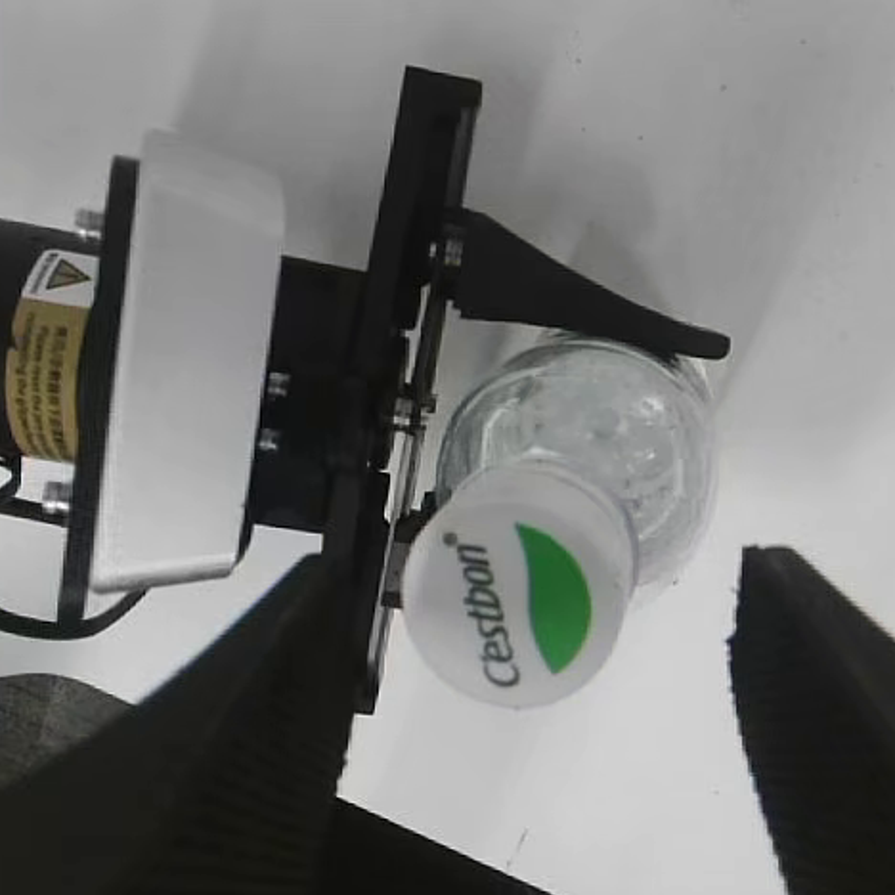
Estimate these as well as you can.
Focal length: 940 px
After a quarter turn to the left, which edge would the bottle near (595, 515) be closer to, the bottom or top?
top
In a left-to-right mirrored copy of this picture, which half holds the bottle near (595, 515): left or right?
left
